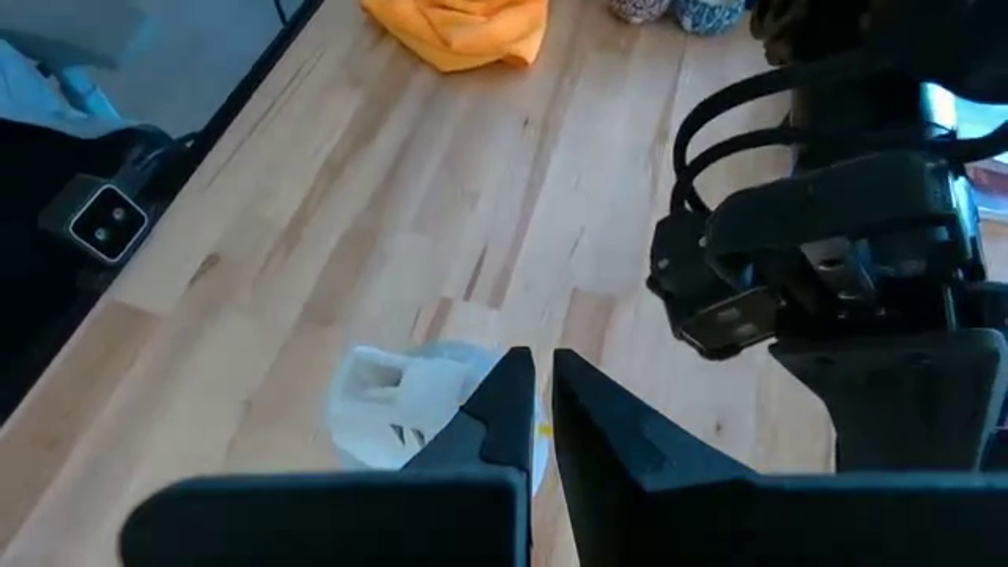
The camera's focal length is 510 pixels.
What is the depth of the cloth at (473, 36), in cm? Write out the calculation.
Actual span ~ 14.1 cm
Edge pixels: (394, 36), (544, 36)
Span in the image = 544 - 394 = 150 px
Distance from the camera = focal length * actual span / span in the image = 510 * 14.1 / 150 = 47.9 cm
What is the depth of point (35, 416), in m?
0.319
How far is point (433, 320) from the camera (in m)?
0.353
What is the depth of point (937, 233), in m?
0.133
